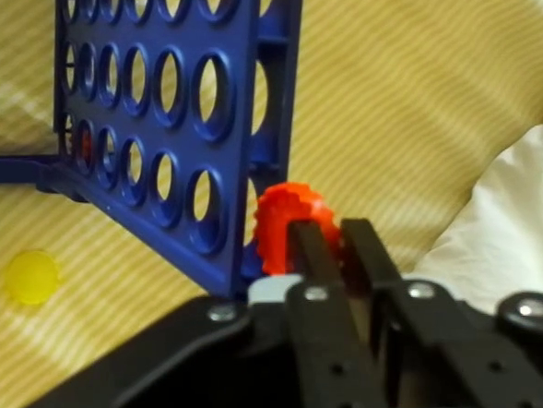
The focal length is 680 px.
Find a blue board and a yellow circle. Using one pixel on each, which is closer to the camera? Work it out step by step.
Blue board: at (143, 42), depth ≈ 24.3 cm
Yellow circle: at (32, 270), depth ≈ 39.9 cm
Comparison: 24.3 < 39.9
Answer: blue board
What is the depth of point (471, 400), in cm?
9.1
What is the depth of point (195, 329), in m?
0.114
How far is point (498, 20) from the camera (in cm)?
51.3
